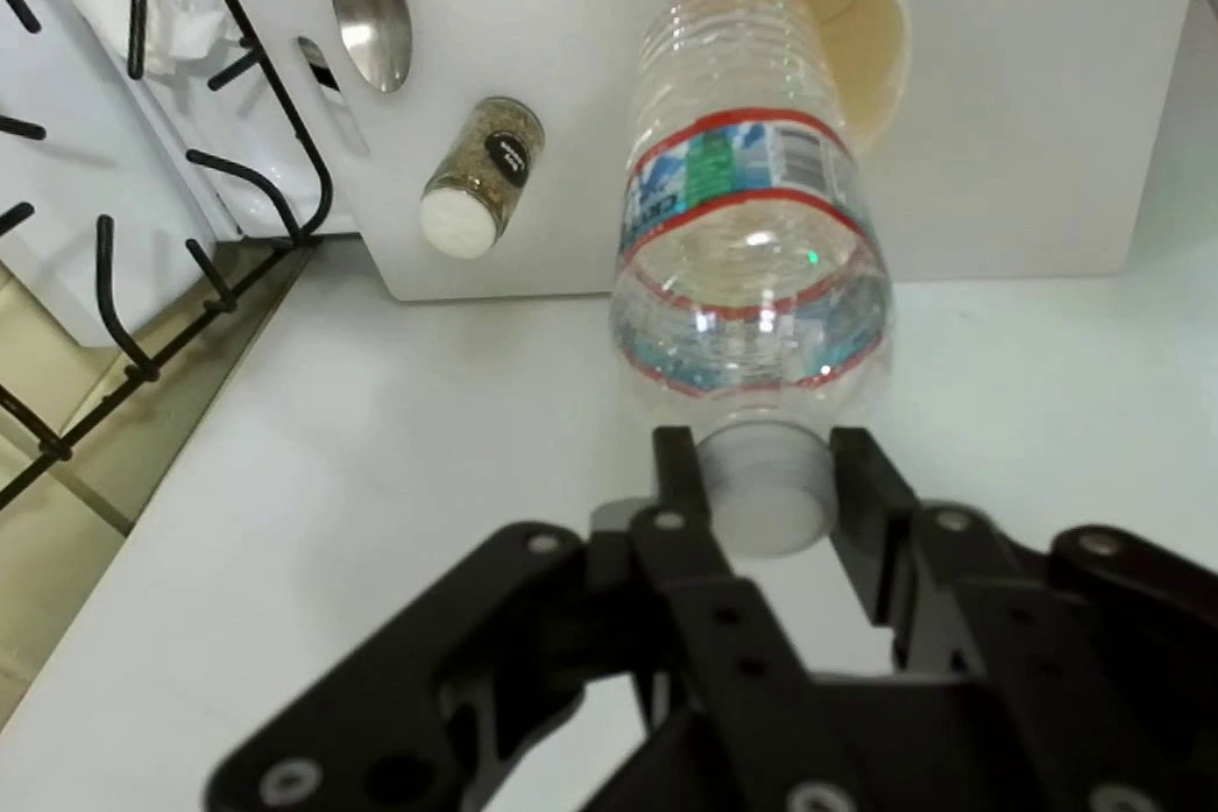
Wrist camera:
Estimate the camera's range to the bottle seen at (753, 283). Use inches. 7.1 in
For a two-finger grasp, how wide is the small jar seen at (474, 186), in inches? 1.6 in
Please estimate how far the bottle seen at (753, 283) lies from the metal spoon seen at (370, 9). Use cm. 32.6 cm
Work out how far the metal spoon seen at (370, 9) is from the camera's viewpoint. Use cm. 41.9 cm
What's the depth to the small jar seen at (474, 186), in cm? 40.5 cm
